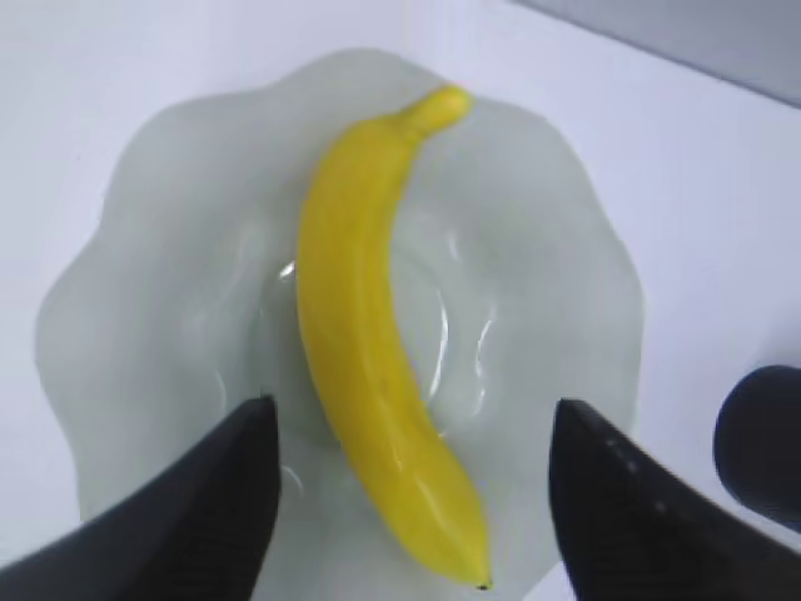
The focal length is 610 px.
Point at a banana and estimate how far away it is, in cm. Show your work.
Location: (376, 338)
Edges: (380, 117), (398, 540)
Size in the image = √((398 - 380)² + (540 - 117)²) = 423 px
Actual size ≈ 16.5 cm
Depth = focal length × actual size / size in the image = 610 × 16.5 / 423 = 23.8 cm
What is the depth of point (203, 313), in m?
0.25
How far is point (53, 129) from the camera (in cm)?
23.9
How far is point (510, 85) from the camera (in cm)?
28.9
